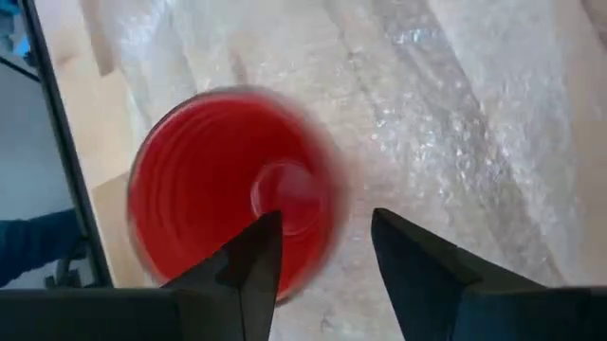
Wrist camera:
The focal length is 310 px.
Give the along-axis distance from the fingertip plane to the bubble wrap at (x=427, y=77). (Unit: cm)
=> Roughly 10.9 cm.
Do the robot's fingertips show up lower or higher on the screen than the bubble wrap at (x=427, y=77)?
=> Lower.
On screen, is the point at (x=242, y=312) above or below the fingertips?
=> Below.
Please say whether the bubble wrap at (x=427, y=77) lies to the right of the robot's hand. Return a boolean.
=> True
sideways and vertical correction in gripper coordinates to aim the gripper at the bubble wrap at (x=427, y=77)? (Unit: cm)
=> 6.9 cm to the right and 4.4 cm up.
